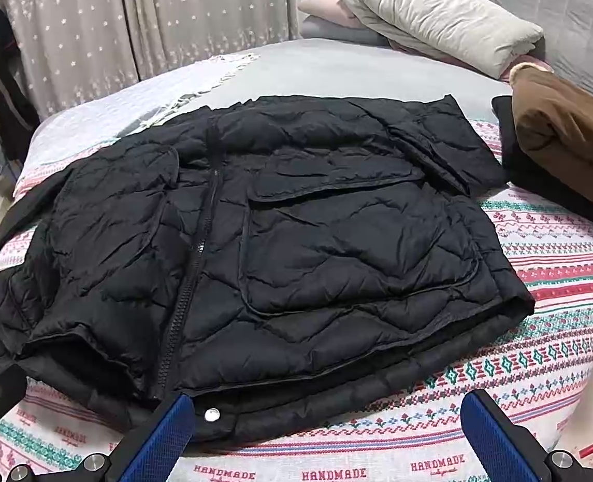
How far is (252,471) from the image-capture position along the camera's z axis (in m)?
0.165

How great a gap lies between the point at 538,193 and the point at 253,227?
420mm

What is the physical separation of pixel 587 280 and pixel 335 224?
1.038 ft

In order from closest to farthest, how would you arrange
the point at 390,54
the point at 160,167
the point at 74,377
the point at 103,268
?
the point at 74,377, the point at 103,268, the point at 160,167, the point at 390,54

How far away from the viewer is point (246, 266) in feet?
0.920

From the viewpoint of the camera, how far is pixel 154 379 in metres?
0.191

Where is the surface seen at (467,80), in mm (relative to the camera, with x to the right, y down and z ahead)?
(576, -608, 919)

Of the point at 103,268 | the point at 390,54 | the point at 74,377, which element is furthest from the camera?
the point at 390,54

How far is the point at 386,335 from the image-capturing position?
225 millimetres

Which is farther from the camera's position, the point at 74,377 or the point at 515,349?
the point at 515,349

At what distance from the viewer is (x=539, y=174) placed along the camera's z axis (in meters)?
0.376

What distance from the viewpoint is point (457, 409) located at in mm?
189

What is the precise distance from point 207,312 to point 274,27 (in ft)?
9.566

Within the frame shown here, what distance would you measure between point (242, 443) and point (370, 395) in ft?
0.315

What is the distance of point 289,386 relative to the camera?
0.204m

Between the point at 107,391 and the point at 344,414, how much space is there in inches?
6.62

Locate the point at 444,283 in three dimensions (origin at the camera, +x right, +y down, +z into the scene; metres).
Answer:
(0.126, 0.033, 0.251)

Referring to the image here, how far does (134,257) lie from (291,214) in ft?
0.497

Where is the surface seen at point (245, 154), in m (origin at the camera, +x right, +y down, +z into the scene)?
(-0.073, -0.124, 0.442)

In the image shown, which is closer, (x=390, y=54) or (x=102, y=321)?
(x=102, y=321)

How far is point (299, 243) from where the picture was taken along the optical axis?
279mm

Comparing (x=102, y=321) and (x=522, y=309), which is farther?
(x=522, y=309)

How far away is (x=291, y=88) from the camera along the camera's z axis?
76.5 centimetres
